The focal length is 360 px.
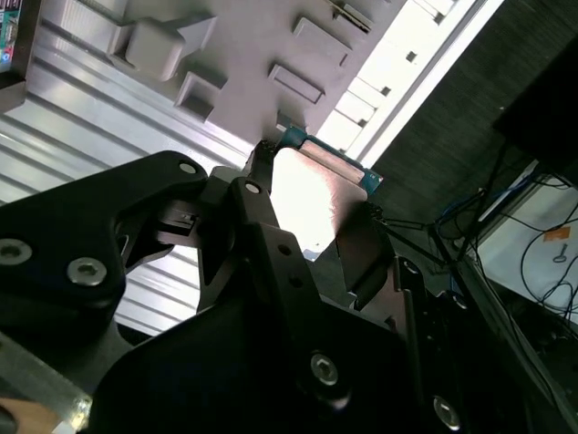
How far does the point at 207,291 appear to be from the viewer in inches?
3.96

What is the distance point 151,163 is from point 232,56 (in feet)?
0.952

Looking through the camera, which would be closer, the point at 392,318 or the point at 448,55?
the point at 392,318

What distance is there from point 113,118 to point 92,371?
15.50 inches

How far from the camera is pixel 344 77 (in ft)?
1.177

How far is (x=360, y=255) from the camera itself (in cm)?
13.7

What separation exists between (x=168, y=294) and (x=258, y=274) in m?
0.493

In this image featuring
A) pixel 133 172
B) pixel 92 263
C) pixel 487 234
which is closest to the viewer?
pixel 92 263

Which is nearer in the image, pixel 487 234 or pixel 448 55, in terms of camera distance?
pixel 448 55

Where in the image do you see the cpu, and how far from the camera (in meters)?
(312, 193), 0.146 meters

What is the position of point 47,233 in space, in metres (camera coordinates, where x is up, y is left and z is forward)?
(-0.003, 0.044, 0.066)

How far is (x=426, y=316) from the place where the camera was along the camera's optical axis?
92 mm

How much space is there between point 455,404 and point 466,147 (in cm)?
137.6

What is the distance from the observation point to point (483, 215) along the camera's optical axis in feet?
3.860

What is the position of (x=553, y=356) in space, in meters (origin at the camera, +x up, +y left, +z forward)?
(-0.696, -1.317, 1.786)

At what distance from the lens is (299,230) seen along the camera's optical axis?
15.6 cm

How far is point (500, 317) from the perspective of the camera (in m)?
1.088

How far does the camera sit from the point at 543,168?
1.048 m
